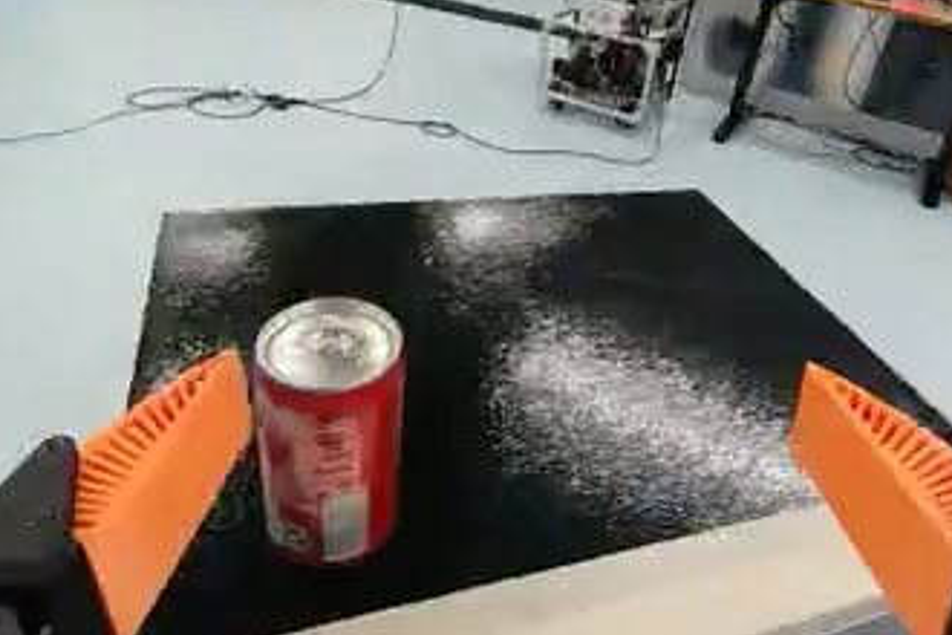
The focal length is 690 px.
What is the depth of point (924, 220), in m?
2.73
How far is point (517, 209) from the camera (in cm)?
59.6
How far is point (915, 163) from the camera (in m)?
3.28
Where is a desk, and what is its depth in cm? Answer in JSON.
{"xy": [878, 4], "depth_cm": 267.4}
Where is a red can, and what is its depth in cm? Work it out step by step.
Location: (333, 434)
Opposite edges: (327, 298), (327, 564)
Span in pixels = 564 - 298 = 266 px
Physical span ≈ 12.0 cm
Depth = focal length · physical span / span in pixels = 690 · 12.0 / 266 = 31.1 cm
